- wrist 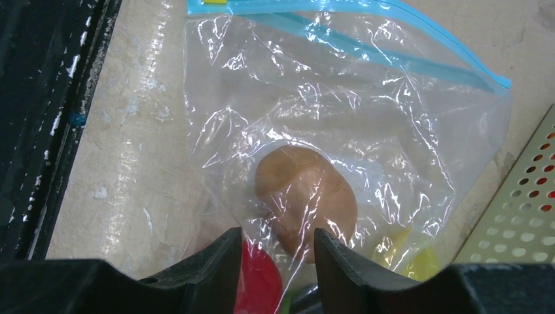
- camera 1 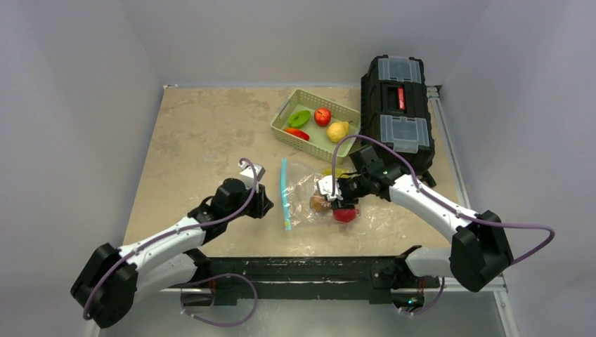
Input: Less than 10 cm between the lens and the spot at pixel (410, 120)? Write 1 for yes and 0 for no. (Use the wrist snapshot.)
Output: 0
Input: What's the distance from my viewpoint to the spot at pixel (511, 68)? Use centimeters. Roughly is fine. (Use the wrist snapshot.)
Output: 30
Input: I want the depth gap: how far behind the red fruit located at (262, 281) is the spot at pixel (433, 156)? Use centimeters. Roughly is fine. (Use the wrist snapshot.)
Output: 10
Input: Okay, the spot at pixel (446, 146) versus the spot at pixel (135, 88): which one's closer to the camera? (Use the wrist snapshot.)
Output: spot at pixel (135, 88)
